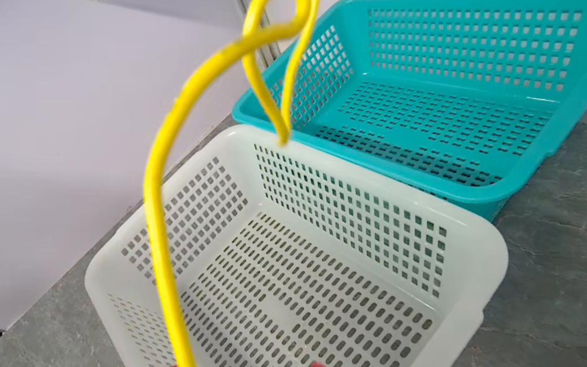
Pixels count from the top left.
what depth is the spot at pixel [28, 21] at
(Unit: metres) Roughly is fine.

0.52 metres.

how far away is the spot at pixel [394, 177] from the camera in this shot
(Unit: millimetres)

348 millimetres.

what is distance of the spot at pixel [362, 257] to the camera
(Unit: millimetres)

410 millimetres.

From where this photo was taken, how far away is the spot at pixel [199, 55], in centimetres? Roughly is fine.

72 centimetres.

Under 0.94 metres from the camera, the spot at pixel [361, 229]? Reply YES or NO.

YES.

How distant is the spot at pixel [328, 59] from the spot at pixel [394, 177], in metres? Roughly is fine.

0.31 metres.

